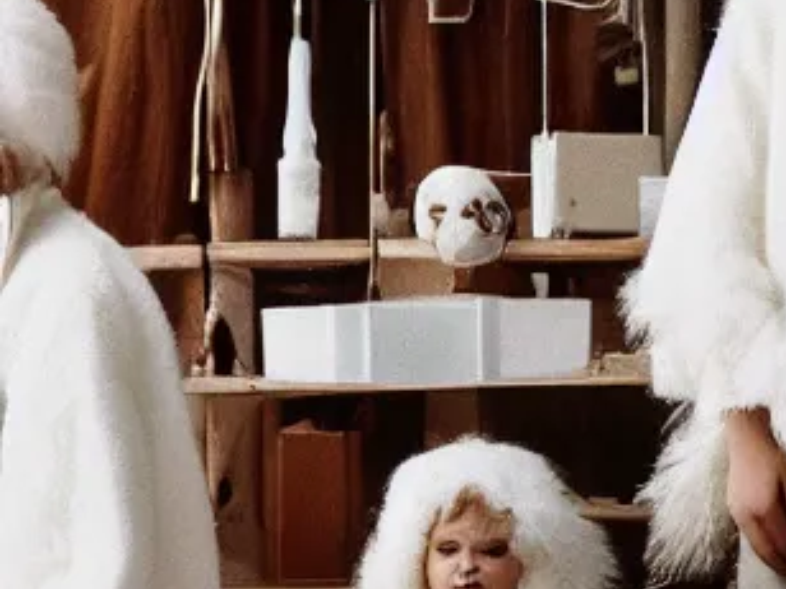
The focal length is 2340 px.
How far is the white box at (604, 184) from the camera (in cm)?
218.6
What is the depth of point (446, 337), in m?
2.123
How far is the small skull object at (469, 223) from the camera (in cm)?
215.0
